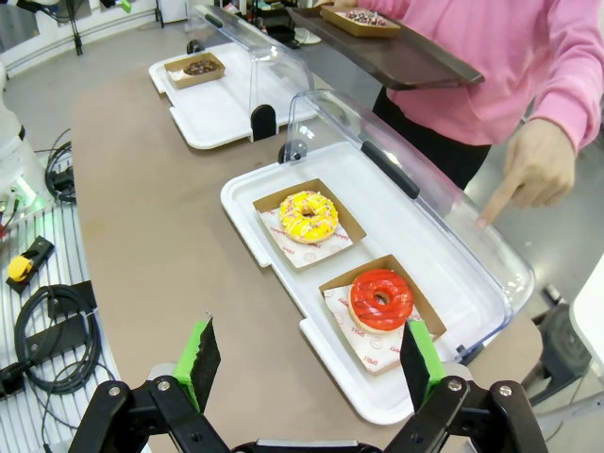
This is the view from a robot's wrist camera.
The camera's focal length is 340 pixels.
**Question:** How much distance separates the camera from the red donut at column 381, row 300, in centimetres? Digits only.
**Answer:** 47.8

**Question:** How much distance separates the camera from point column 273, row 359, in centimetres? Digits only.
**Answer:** 43.1

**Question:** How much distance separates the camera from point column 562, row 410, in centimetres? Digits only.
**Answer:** 66.5

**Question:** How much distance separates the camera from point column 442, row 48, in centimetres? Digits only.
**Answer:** 57.0

